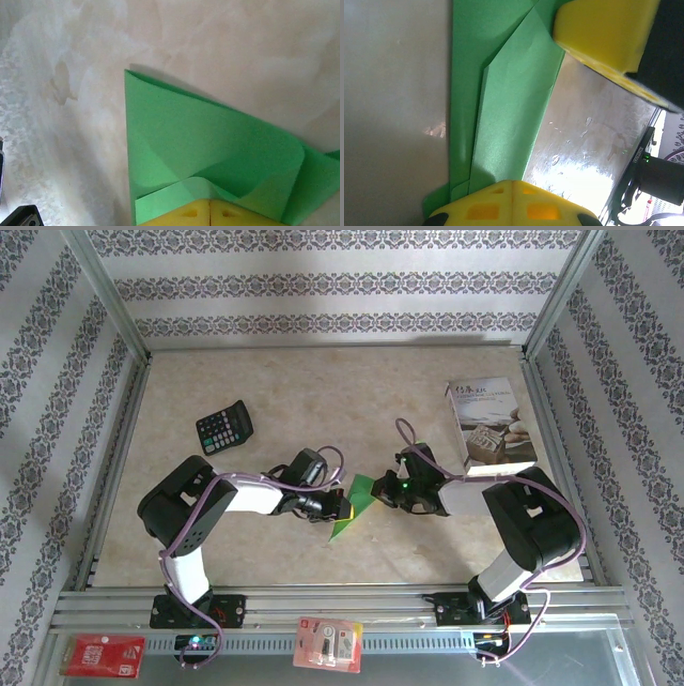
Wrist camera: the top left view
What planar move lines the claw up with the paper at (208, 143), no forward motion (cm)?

left: 0.1cm, up: 2.5cm

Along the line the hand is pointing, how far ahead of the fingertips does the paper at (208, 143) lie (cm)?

0.6cm

